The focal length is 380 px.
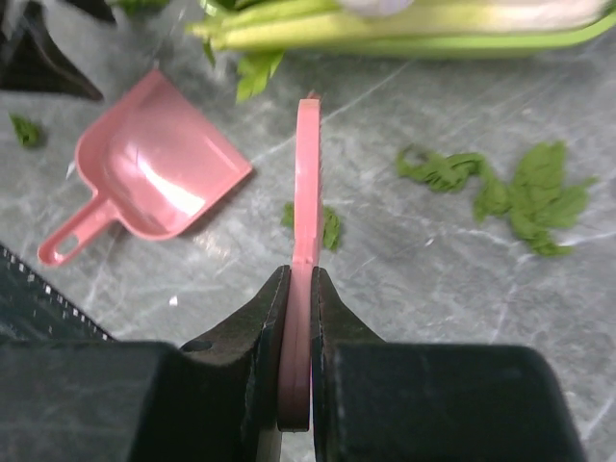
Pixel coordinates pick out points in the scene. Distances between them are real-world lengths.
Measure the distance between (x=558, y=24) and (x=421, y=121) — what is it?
12.7 centimetres

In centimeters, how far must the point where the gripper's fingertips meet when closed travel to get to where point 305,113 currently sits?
6.9

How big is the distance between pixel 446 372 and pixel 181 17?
0.44 m

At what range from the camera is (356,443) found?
0.03 m

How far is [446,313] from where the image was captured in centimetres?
36.6

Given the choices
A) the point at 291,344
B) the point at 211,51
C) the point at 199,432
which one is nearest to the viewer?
the point at 199,432

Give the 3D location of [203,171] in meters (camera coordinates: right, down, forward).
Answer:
(-0.113, -0.058, 0.383)

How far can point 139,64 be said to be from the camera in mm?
387

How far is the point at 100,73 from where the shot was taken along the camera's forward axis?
1.284 ft

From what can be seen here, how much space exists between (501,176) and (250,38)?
25.7 cm

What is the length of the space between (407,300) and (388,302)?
0.061ft

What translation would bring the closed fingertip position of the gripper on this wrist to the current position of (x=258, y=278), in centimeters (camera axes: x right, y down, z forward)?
(-5.2, 3.2, 23.2)

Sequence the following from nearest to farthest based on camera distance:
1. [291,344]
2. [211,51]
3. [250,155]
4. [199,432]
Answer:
[199,432]
[291,344]
[211,51]
[250,155]

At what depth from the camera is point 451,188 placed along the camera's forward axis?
358mm

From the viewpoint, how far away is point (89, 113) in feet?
1.29

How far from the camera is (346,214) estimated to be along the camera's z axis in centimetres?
37.2

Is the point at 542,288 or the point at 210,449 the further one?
the point at 542,288

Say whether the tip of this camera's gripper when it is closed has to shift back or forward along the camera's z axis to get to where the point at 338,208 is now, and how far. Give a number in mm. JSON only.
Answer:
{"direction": "forward", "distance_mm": 224}

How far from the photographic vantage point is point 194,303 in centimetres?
38.7

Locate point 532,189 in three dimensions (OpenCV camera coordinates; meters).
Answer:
(0.204, -0.037, 0.352)

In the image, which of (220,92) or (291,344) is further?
(220,92)

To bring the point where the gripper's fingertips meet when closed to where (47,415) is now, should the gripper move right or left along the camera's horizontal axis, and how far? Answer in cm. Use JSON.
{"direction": "left", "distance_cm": 1.6}

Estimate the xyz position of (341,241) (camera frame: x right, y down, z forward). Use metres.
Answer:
(0.026, 0.012, 0.373)

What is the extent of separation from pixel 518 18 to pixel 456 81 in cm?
8.8

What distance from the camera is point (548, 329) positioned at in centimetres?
35.8

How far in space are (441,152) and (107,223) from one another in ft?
1.08

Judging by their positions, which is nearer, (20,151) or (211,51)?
(211,51)
